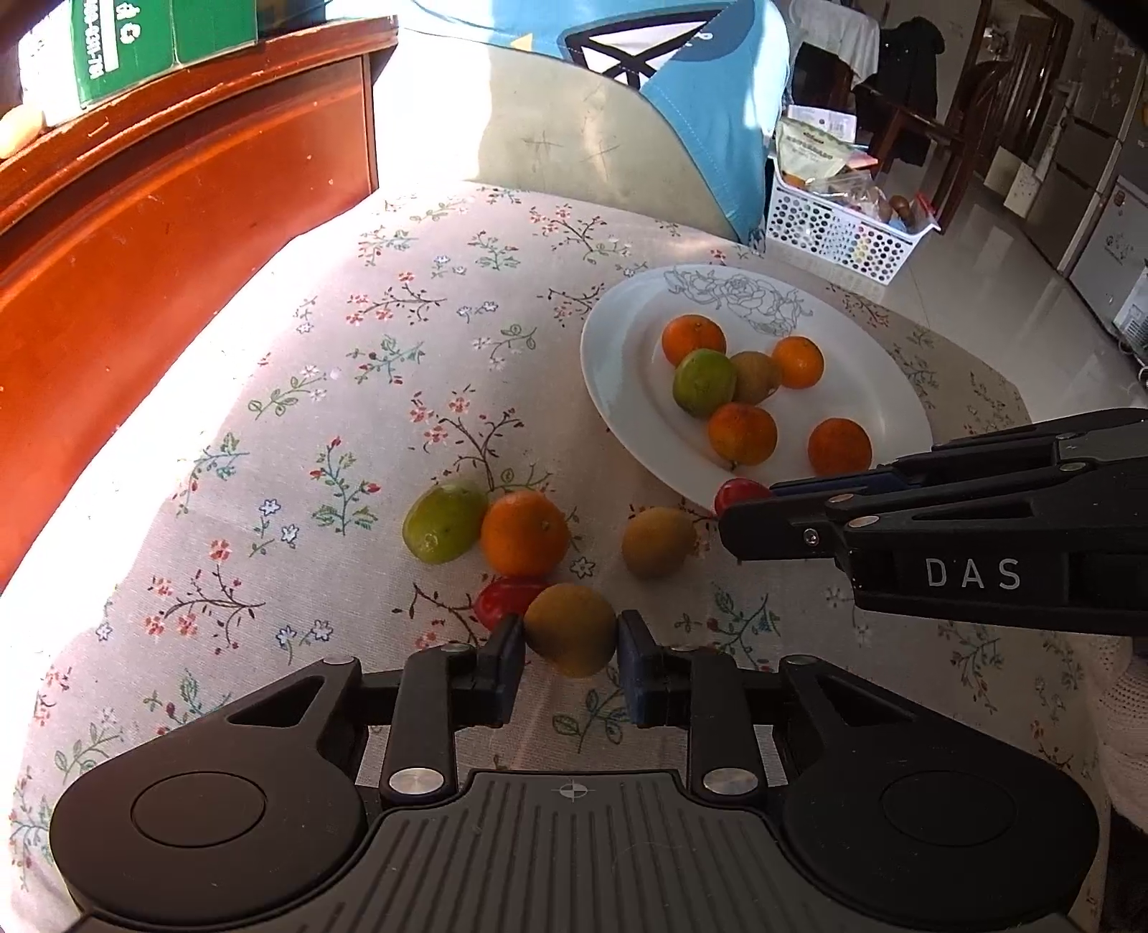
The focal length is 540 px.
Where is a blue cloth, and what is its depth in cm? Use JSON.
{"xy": [717, 108], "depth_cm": 28.5}
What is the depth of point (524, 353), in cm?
27.3
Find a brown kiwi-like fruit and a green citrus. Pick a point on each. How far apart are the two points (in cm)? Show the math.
Brown kiwi-like fruit: at (570, 629), depth: about 14.0 cm
Green citrus: at (445, 522), depth: about 18.8 cm
Offset in the image plane: about 5.2 cm
Depth offset = 18.8 - 14.0 = 4.8 cm
Straight-line distance = sqrt(offset in the image plane^2 + depth offset^2) = sqrt(5.2^2 + 4.8^2) = 7.1 cm
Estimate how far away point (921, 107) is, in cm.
146.5
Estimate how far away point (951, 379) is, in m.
0.31
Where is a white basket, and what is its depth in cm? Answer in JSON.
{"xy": [839, 230], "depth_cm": 101.5}
